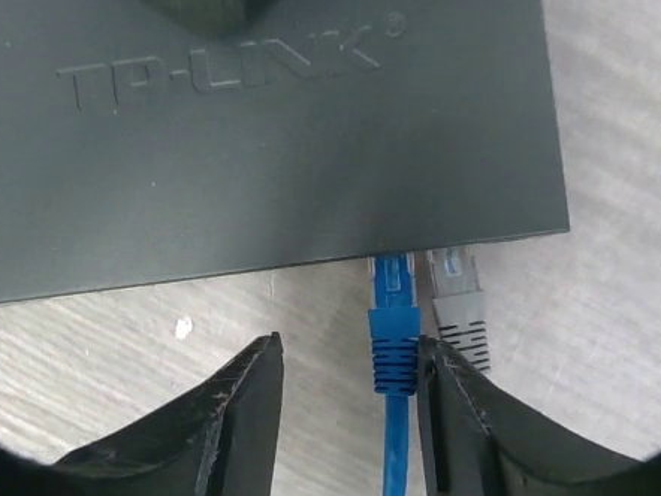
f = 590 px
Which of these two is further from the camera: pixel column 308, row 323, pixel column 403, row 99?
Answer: Pixel column 308, row 323
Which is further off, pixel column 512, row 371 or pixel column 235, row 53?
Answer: Pixel column 512, row 371
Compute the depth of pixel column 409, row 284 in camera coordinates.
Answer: 0.153 m
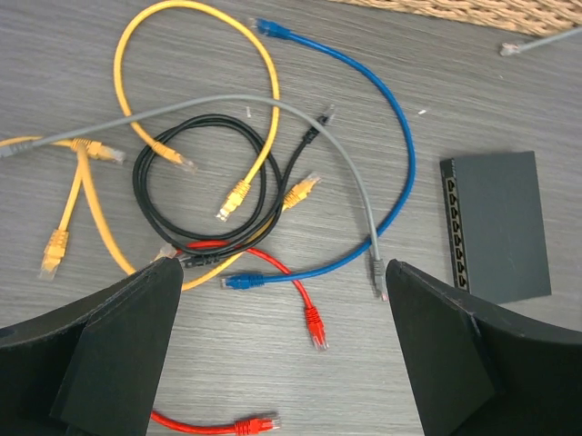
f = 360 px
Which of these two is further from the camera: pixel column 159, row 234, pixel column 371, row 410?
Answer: Pixel column 371, row 410
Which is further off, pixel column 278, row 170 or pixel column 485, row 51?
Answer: Pixel column 485, row 51
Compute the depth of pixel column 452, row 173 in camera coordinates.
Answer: 0.366 m
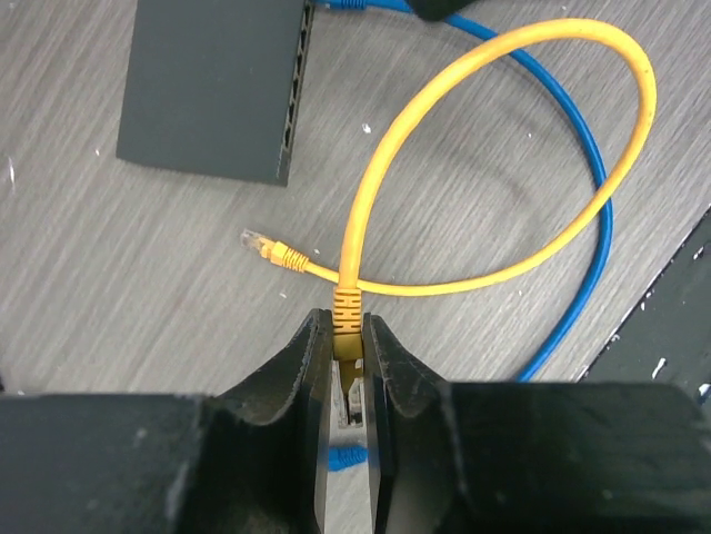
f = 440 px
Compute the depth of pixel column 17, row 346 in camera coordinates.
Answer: 0.292 m
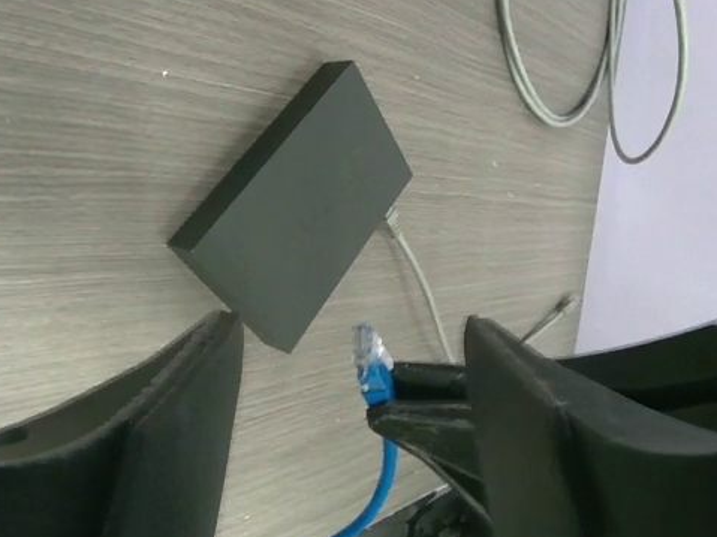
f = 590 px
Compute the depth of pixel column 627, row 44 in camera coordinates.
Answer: 0.765 m
